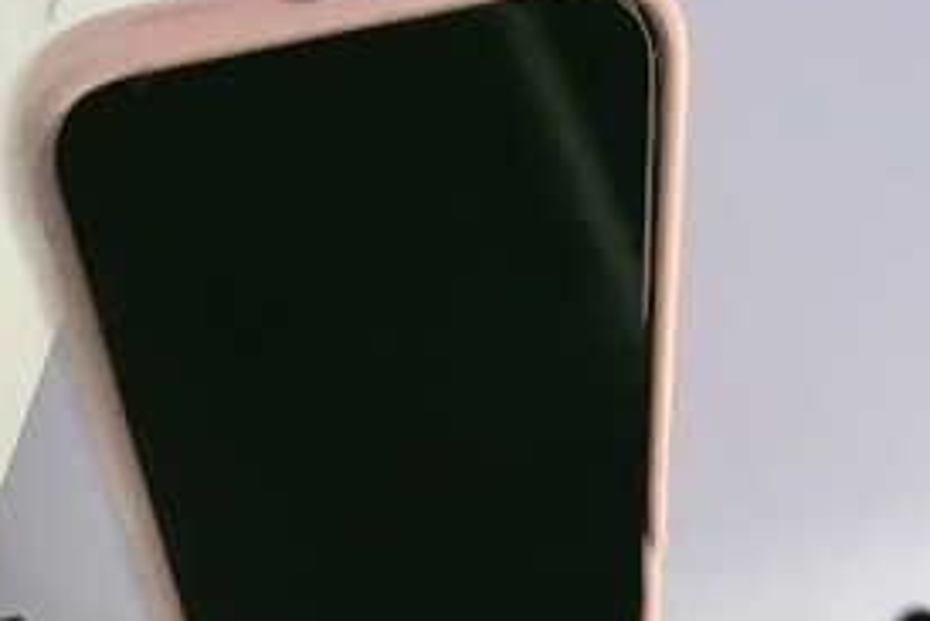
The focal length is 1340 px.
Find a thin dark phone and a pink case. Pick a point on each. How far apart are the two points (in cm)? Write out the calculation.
Thin dark phone: pixel (364, 246), depth ≈ 15.5 cm
Pink case: pixel (106, 49), depth ≈ 13.6 cm
Difference in the image plane ≈ 3.1 cm
Depth difference = 15.5 - 13.6 = 1.9 cm
Total distance = √(difference in the image plane² + depth difference²) = √(3.1² + 1.9²) = 3.6 cm
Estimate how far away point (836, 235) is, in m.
0.841
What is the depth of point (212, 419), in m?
0.167
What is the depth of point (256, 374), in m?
0.164
